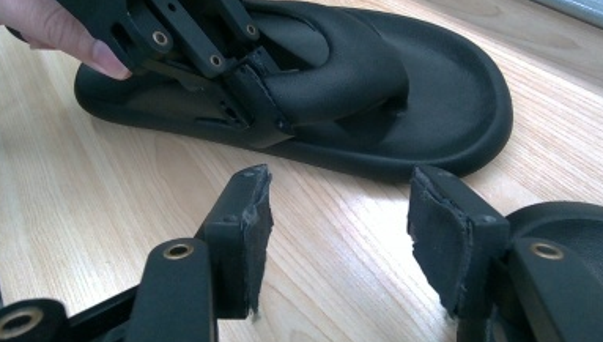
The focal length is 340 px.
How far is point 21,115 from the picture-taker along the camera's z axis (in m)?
0.287

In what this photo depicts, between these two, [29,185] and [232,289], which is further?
[29,185]

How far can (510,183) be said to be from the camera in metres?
0.166

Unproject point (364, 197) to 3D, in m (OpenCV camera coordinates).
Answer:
(0.034, 0.014, 0.181)

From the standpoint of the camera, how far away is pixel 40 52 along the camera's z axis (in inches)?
12.78

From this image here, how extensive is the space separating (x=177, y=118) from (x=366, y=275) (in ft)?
0.478

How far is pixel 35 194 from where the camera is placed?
9.49 inches

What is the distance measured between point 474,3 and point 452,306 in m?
0.221

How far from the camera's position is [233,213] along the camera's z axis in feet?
0.247

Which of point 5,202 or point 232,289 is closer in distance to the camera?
point 232,289

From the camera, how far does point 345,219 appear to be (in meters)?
0.178

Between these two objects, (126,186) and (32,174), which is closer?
(126,186)

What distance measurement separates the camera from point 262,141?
17.2 cm

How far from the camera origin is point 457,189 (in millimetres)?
88

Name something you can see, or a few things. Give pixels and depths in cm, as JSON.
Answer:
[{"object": "sandal", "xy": [421, 103], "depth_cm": 18.4}]

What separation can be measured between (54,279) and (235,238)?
19.6 cm

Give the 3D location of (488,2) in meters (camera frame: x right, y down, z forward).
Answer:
(0.126, -0.113, 0.224)

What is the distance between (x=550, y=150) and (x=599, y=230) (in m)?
0.055
